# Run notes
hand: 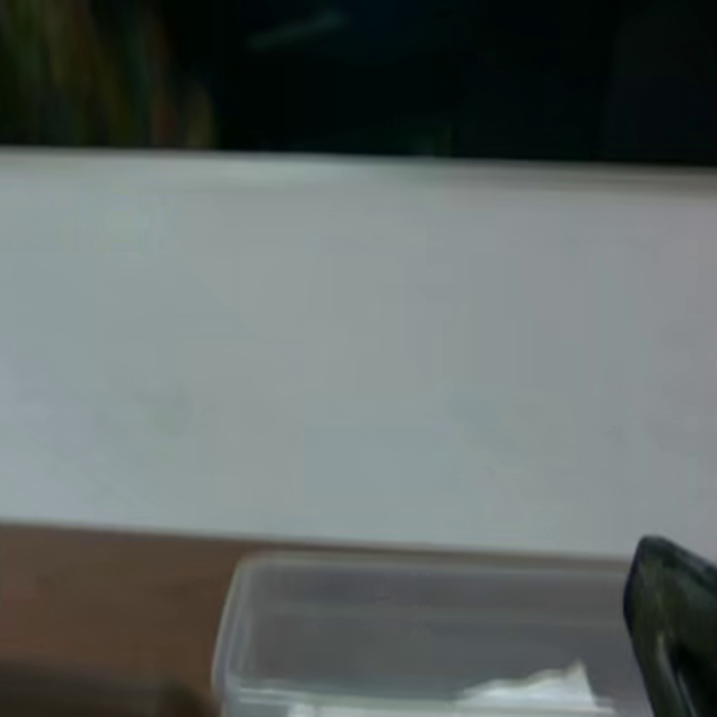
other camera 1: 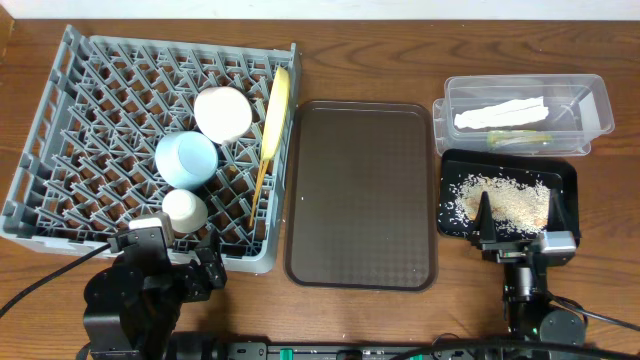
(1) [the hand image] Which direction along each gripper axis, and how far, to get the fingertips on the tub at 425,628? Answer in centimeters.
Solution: 7.9 cm to the right; 25.8 cm down; 23.1 cm forward
